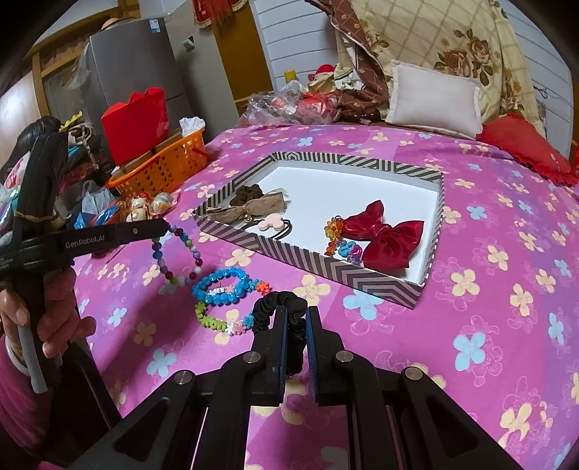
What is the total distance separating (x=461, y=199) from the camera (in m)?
0.271

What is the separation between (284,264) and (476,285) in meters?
0.218

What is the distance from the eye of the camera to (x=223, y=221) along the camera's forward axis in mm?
307

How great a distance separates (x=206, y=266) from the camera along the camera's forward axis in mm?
280

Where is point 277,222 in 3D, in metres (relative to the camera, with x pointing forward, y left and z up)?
(0.298, 0.019, 0.046)

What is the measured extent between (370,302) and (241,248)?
0.576ft

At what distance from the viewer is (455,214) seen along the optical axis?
250 millimetres

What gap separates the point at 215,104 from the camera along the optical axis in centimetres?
129.6

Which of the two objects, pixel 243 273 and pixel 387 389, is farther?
pixel 243 273

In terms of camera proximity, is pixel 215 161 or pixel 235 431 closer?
pixel 235 431

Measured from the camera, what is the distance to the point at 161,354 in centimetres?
19.6

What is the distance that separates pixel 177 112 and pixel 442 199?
147.2cm

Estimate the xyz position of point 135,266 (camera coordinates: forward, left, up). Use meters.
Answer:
(0.325, 0.275, -0.016)

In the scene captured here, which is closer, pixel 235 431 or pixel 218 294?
pixel 235 431

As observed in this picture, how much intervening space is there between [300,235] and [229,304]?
4.77 inches

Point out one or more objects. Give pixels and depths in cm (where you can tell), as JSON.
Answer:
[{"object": "multicoloured bead bracelet", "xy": [180, 253]}, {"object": "striped-rim box", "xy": [340, 269], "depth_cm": 19.8}, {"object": "black scrunchie", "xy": [285, 303]}, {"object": "red bow", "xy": [383, 231], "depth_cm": 22.4}, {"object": "blue bead bracelet", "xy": [220, 285]}]

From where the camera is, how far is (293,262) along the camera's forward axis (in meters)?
0.240

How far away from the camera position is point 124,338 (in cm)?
21.9
